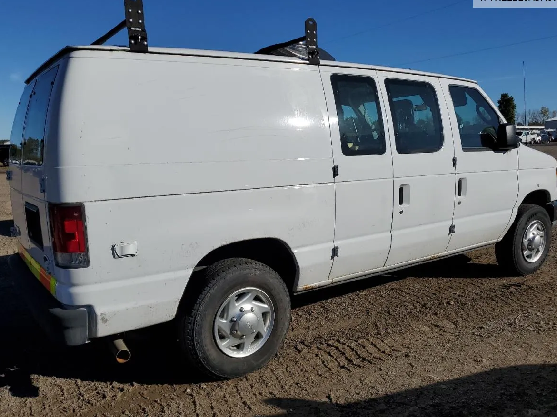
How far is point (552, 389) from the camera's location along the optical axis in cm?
325

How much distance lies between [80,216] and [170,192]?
0.56 metres

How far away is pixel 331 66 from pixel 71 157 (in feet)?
7.31

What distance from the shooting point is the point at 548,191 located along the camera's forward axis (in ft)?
19.5

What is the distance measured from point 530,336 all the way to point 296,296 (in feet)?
7.73

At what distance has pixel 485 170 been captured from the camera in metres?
5.12

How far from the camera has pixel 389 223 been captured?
14.3 ft

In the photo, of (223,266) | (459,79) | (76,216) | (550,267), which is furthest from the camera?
(550,267)

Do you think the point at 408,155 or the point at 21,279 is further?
the point at 408,155

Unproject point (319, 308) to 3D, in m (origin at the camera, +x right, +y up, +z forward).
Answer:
(0.41, -1.01, 4.95)

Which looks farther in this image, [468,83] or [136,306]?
[468,83]

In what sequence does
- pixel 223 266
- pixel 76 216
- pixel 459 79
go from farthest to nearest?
1. pixel 459 79
2. pixel 223 266
3. pixel 76 216

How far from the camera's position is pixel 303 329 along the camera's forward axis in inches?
174

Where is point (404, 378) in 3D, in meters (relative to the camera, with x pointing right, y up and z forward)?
(0.90, -1.21, 3.48)

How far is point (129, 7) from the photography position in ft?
10.3

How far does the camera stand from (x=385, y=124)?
4.29 meters

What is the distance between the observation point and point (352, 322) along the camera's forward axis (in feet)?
15.0

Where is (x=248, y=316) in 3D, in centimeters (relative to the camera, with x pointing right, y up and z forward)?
(-21, -78, 351)

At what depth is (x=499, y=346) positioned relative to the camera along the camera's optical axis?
3.94 m

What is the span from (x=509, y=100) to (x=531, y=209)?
59.2m

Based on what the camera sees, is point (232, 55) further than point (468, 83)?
No

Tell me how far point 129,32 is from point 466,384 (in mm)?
3241

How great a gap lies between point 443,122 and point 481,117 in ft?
2.40
